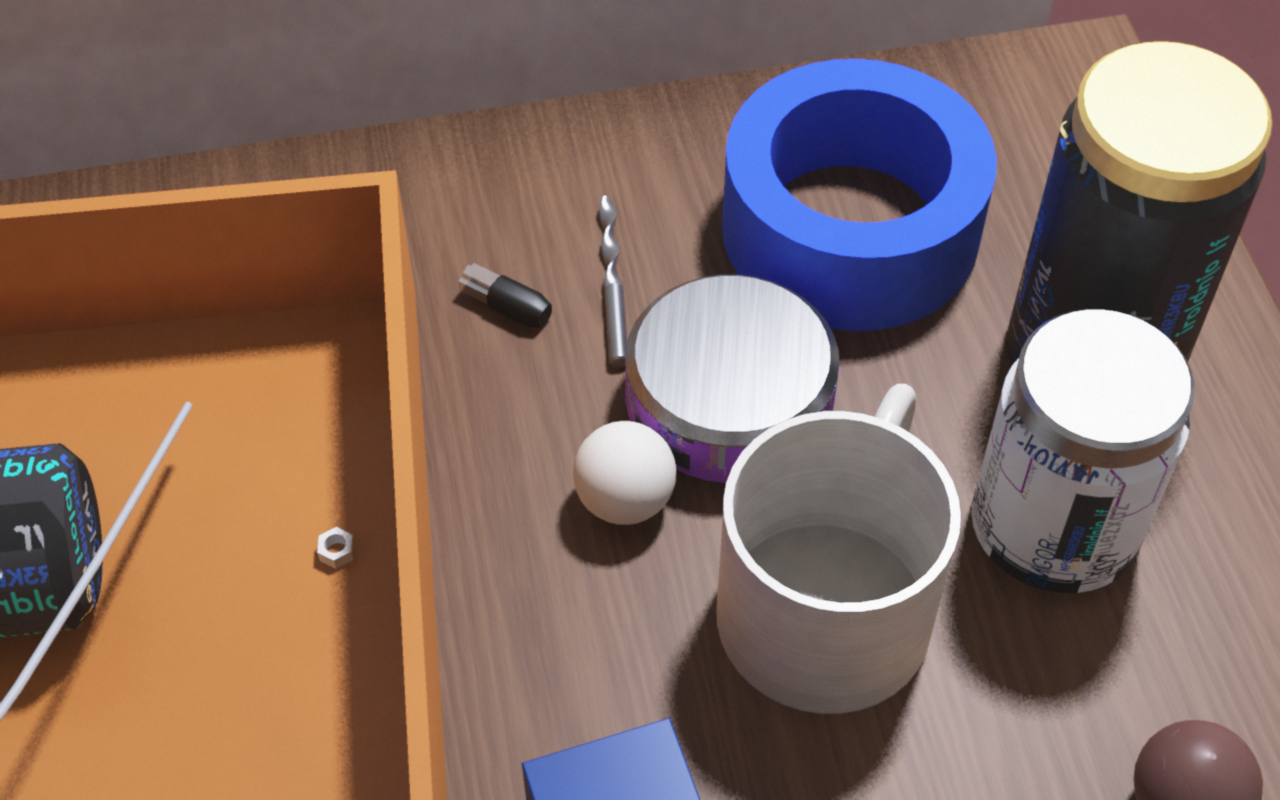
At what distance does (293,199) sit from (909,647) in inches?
11.62

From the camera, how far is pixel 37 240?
72.8 cm

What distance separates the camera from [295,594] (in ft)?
2.298

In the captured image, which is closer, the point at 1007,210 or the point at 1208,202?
the point at 1208,202

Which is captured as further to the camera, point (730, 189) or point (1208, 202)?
point (730, 189)

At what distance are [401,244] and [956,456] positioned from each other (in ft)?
0.776

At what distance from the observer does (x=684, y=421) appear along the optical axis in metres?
0.708

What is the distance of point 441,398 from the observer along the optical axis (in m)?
0.757

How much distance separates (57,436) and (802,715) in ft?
1.046

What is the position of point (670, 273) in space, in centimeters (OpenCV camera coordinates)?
(1.3, -5.5, 79.6)

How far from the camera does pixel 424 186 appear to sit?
2.708 feet

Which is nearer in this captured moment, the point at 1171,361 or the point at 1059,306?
the point at 1171,361

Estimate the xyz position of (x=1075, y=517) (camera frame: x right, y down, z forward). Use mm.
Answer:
(155, 42, 655)

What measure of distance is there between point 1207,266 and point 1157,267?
0.070ft

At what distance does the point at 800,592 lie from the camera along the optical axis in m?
0.699

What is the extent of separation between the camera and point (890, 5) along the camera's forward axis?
3.241 feet

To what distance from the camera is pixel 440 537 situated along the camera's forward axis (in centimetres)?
71.9
